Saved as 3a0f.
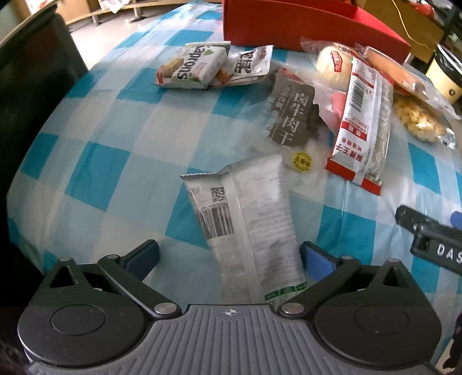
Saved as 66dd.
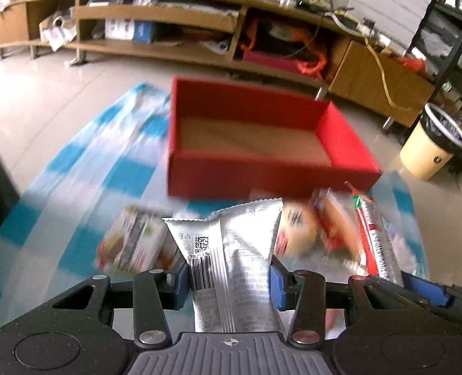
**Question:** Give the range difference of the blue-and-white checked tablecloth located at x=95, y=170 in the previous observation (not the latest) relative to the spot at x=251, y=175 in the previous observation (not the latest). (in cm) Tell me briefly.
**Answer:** It's 2.5 cm deeper.

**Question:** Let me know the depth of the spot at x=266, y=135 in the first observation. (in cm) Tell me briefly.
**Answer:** Around 17.1 cm.

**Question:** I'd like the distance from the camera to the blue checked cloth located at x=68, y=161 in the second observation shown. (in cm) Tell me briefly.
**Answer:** About 30.5 cm from the camera.

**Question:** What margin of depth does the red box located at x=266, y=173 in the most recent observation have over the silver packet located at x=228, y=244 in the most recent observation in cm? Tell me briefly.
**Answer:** The red box located at x=266, y=173 in the most recent observation is farther by 15.2 cm.

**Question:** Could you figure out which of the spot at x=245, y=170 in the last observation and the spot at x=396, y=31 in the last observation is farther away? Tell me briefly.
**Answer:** The spot at x=396, y=31 in the last observation, by depth.

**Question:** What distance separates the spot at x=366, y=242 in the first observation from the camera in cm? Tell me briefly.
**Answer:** 14.9 cm or so.

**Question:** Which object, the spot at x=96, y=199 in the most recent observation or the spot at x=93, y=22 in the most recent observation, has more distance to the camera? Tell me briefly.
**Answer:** The more distant is the spot at x=93, y=22 in the most recent observation.

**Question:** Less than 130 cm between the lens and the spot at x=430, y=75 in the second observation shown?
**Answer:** Yep

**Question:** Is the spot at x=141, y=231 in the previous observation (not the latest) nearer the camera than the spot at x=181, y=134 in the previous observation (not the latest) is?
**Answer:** Yep

